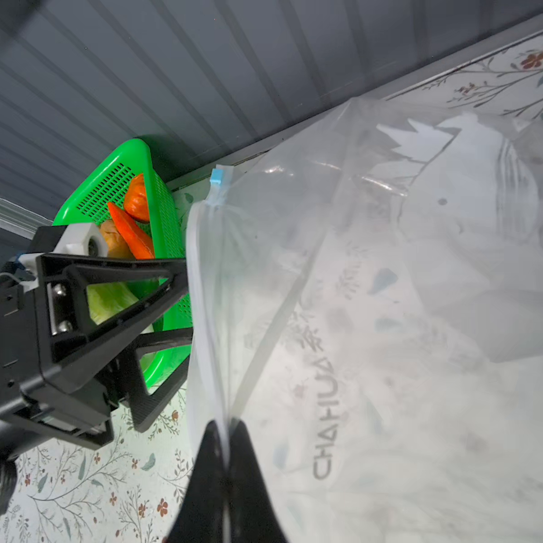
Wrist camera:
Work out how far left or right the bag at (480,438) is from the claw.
My estimate is 189 mm right.

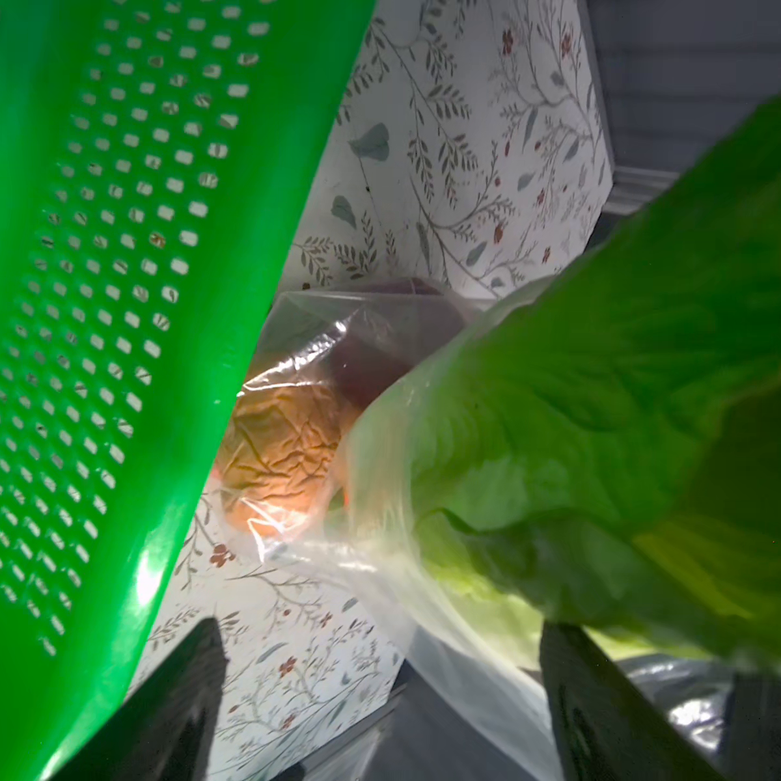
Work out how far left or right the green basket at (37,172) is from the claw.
My estimate is 108 mm left.

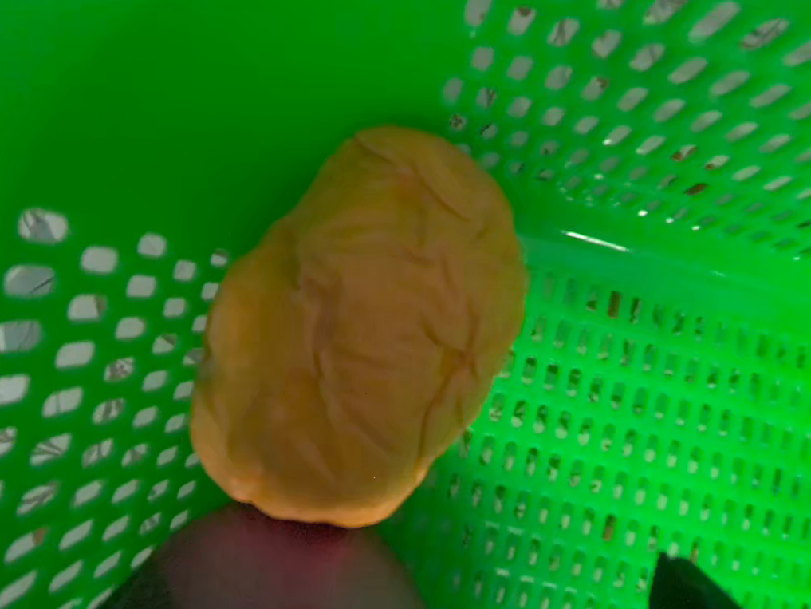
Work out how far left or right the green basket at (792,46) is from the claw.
My estimate is 59 mm right.

